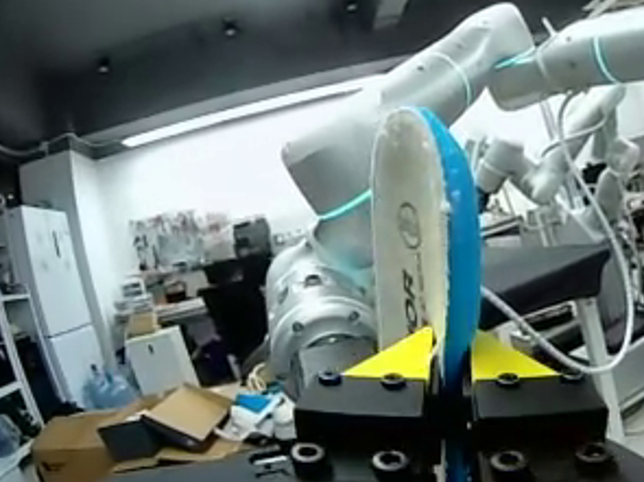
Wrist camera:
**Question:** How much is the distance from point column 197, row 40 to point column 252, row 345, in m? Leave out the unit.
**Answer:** 2.99

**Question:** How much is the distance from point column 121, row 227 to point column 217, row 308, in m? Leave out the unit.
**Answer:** 2.13

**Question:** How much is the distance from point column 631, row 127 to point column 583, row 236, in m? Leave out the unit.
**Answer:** 3.93

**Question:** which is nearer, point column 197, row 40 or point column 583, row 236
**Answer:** point column 583, row 236

